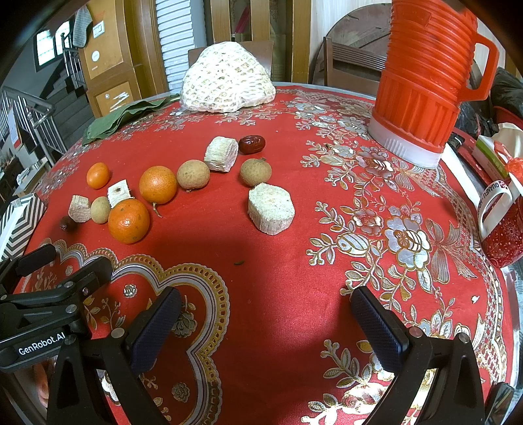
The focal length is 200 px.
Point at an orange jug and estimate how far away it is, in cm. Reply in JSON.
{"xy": [409, 96], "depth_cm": 14.7}
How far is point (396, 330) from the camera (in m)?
0.06
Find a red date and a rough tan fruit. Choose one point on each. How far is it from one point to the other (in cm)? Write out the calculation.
Red date: at (249, 144), depth ≈ 18.5 cm
Rough tan fruit: at (255, 171), depth ≈ 15.2 cm
Offset in the image plane ≈ 4.1 cm
Depth offset = 18.5 - 15.2 = 3.3 cm
Straight-line distance = sqrt(offset in the image plane^2 + depth offset^2) = sqrt(4.1^2 + 3.3^2) = 5.3 cm
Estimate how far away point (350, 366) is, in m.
0.09
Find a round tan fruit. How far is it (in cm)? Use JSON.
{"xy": [100, 207], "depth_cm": 13.8}
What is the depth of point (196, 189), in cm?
16.9
